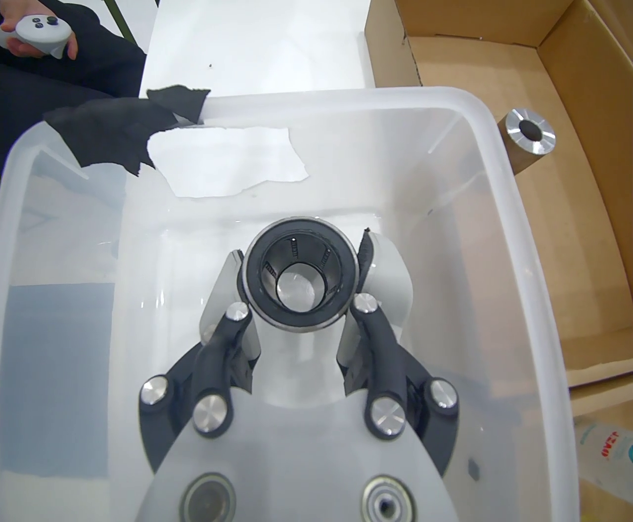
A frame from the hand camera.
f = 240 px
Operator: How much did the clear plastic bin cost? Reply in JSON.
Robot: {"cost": null, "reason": "can't tell from the photo"}
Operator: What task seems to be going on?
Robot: Handling a hollow cylindrical part over a plastic bin
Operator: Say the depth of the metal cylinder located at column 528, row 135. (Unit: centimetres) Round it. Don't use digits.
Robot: fifteen centimetres
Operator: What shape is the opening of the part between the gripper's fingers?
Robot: The opening is round.
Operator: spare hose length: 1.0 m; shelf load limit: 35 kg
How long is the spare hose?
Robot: The spare hose is 1.0 m long.
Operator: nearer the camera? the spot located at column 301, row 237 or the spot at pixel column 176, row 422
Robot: the spot at pixel column 176, row 422
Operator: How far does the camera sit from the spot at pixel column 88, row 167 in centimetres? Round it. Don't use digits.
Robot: eleven centimetres
